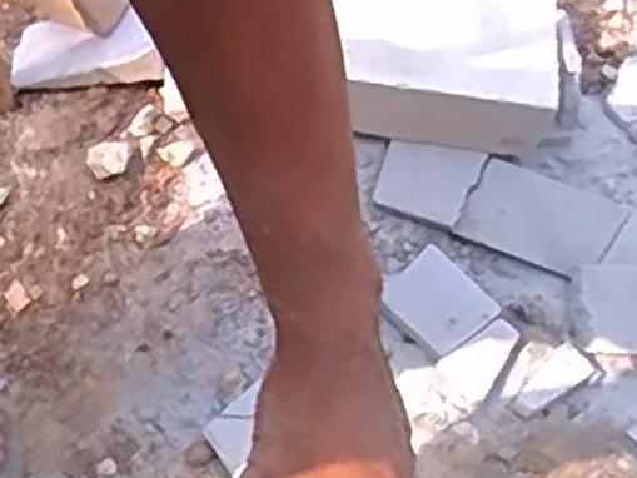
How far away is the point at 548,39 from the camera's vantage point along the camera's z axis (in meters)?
1.16

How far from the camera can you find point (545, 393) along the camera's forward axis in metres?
1.15

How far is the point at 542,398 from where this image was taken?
1.15m

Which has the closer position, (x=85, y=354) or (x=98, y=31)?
(x=85, y=354)

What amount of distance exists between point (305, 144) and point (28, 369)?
0.82 meters

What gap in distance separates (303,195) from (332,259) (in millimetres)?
32

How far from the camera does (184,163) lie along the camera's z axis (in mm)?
1220

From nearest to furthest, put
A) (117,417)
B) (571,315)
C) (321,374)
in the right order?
(321,374), (117,417), (571,315)

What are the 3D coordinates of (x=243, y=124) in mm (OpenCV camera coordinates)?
(-30, -45, 374)

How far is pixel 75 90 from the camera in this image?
4.107ft

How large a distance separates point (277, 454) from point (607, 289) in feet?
2.81

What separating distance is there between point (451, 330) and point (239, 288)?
25.6cm

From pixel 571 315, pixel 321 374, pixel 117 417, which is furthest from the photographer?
pixel 571 315

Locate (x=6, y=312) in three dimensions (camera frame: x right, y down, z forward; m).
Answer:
(-0.375, 0.088, 1.125)

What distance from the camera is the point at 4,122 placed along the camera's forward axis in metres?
1.23

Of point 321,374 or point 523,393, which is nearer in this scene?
point 321,374

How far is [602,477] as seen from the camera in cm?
114.9

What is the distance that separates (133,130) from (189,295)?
0.785ft

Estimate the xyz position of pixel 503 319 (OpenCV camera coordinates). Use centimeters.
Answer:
(21.8, 9.6, 118.8)

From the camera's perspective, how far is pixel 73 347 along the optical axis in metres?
1.11

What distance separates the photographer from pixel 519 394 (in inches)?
44.74

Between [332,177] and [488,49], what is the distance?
785 millimetres
